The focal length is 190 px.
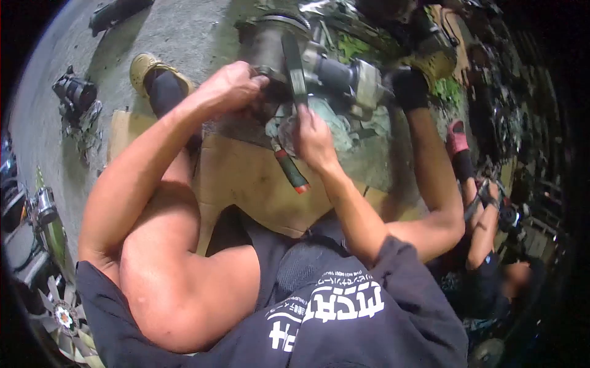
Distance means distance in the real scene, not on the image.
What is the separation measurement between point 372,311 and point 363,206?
17.7 centimetres

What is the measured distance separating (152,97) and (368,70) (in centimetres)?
51.3

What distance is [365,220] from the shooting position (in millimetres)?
306

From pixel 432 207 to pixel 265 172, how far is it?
17.93 inches

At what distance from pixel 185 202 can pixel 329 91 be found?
1.375 feet

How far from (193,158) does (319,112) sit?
0.343 metres

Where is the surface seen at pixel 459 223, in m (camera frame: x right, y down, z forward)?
(0.448, 0.090, 0.336)

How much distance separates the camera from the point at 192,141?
44.2 centimetres

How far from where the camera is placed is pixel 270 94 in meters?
0.451

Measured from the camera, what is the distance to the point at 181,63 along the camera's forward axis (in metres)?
0.394

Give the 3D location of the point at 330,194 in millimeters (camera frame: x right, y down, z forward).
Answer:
(75, 10, 328)

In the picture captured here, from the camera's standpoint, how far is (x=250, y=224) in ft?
1.510

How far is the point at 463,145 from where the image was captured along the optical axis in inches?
18.41

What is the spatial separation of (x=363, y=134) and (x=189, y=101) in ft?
1.540

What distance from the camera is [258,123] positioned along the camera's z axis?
1.508 ft

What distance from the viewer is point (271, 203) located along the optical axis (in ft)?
1.658

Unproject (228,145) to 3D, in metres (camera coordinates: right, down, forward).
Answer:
(-0.154, -0.113, 0.463)

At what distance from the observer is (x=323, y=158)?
309 millimetres
